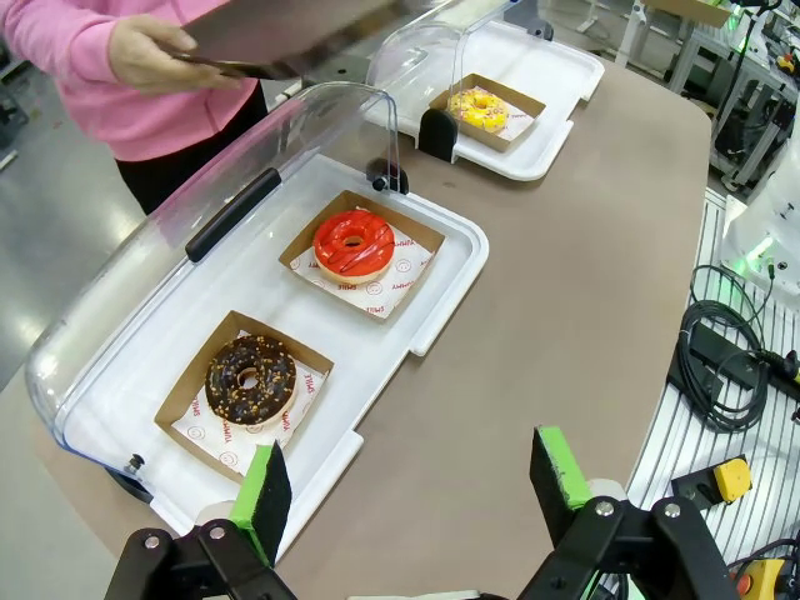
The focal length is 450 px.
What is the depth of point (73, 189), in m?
1.84
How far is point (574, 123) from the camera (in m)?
0.69
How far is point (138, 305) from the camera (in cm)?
28.5
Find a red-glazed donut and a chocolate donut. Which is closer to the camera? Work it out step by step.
Red-glazed donut: pixel (354, 243), depth: about 50.2 cm
Chocolate donut: pixel (251, 375), depth: about 41.9 cm
Compare the depths: 41.9 < 50.2
Closer to the camera: chocolate donut
